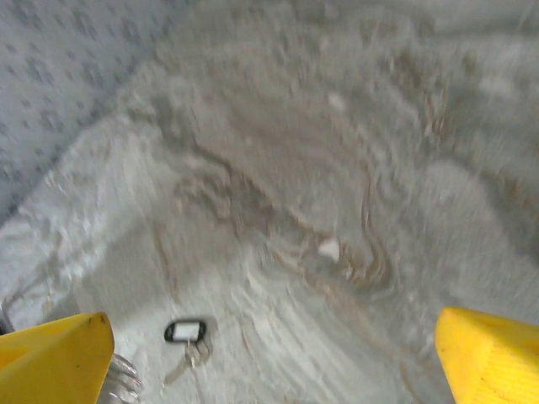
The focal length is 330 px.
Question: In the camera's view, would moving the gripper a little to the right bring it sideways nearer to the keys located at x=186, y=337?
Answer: no

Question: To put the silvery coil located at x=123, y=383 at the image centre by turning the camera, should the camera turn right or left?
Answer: left

